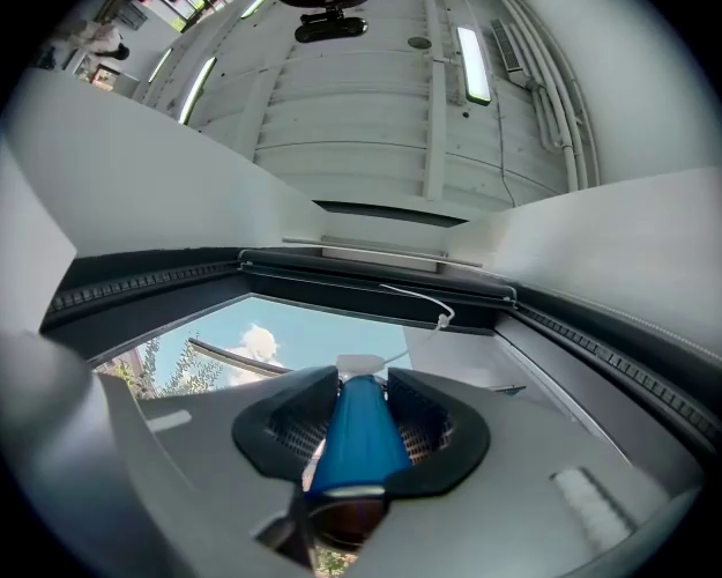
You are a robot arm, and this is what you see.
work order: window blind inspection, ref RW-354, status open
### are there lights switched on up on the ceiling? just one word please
yes

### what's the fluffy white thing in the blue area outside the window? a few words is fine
a cloud in the sky

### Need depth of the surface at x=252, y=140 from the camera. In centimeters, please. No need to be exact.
118cm

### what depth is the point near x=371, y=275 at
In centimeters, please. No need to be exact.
35cm

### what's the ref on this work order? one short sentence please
the work order ref is RW-354.

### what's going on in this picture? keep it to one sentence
a gripper with dark ridged fingers is holding a blue object in front of a dark-framed window, with a white ceiling and long lights in view.

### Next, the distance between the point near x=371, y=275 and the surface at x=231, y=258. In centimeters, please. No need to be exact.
35cm

